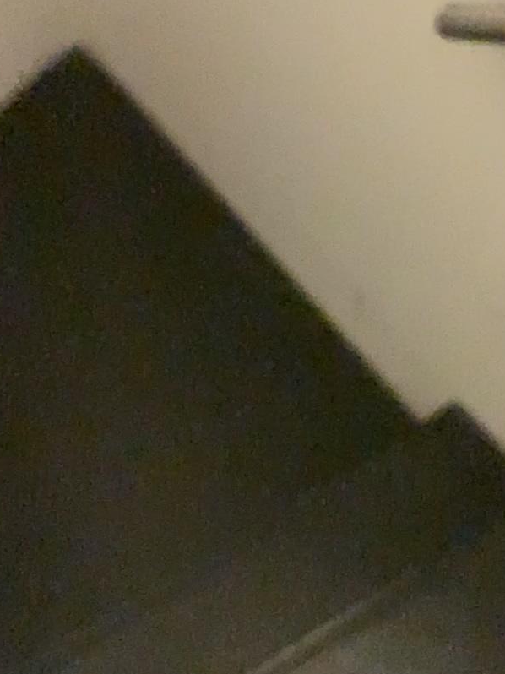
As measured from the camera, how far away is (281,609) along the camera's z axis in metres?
2.06

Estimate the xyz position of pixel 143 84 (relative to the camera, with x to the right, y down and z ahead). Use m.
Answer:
(-0.23, -0.54, 2.93)

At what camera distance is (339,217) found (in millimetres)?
2368

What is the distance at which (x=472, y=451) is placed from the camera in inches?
88.2

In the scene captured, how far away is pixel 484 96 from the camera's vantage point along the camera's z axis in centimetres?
178

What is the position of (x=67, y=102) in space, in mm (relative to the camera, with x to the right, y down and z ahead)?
(-406, -512, 3024)

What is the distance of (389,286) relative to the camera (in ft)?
7.63

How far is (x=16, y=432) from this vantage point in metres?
2.53

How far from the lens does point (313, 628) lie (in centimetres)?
191

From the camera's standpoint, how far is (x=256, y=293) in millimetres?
2708

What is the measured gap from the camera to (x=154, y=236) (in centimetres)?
280
